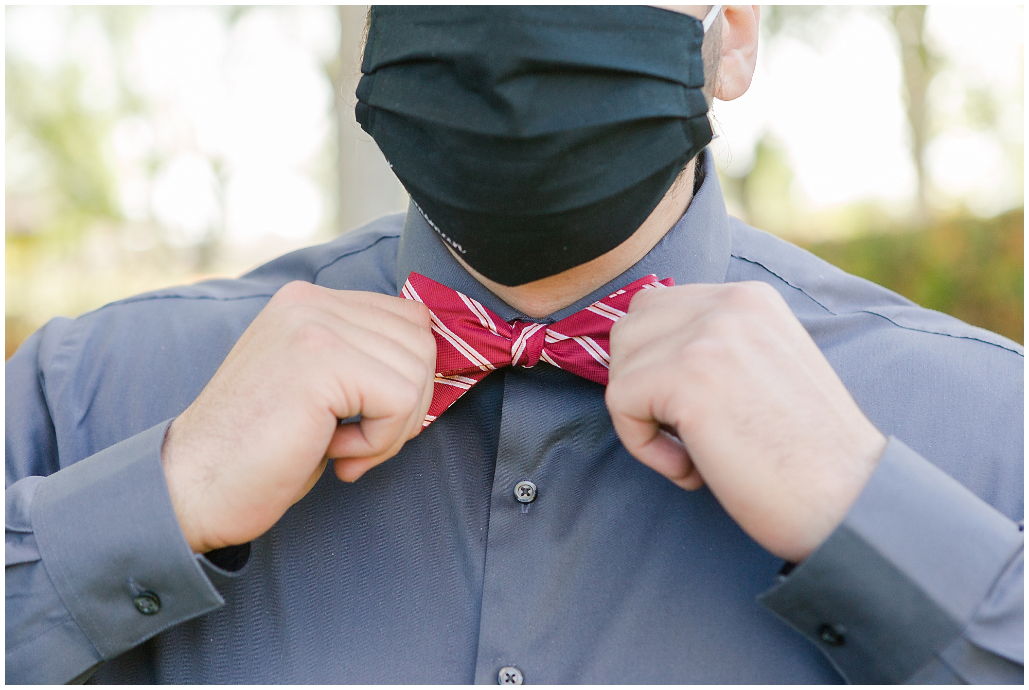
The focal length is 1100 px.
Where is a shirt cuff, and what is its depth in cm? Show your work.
Location: (118, 546)
Edges: (93, 455), (145, 638)
Apparent size = √((145 − 93)² + (638 − 455)²) = 190 px
Physical size ≈ 7.9 cm
Distance from the camera = focal length × physical size ÷ apparent size = 1100 × 7.9 ÷ 190 = 45.7 cm
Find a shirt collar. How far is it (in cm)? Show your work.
Location: (668, 255)
Edges: (399, 274), (729, 240)
Apparent size = √((729 − 399)² + (274 − 240)²) = 332 px
Physical size ≈ 16.5 cm
Distance from the camera = focal length × physical size ÷ apparent size = 1100 × 16.5 ÷ 332 = 54.7 cm
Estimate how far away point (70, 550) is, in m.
0.459
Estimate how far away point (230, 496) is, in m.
0.452
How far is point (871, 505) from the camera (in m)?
0.418
